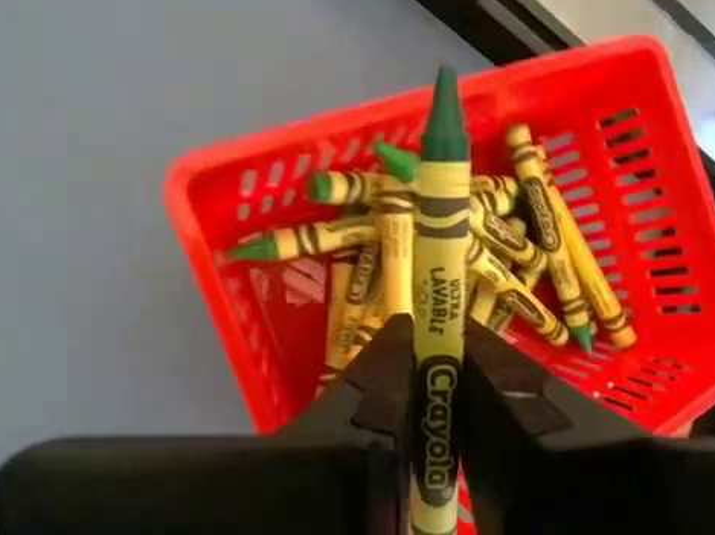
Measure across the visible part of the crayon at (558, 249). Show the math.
Physical size: about 8.5 cm
Edges: (520, 125), (590, 351)
Size in the image = sqrt((590 - 520)^2 + (351 - 125)^2) = 237 px
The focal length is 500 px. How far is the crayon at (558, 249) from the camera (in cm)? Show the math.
Depth = focal length * physical size / size in the image = 500 * 8.5 / 237 = 17.9 cm
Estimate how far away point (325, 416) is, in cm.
6.3
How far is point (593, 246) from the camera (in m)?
0.191
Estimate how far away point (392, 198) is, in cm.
13.7
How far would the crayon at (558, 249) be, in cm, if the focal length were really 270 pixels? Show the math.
Depth = focal length * physical size / size in the image = 270 * 8.5 / 237 = 9.7 cm
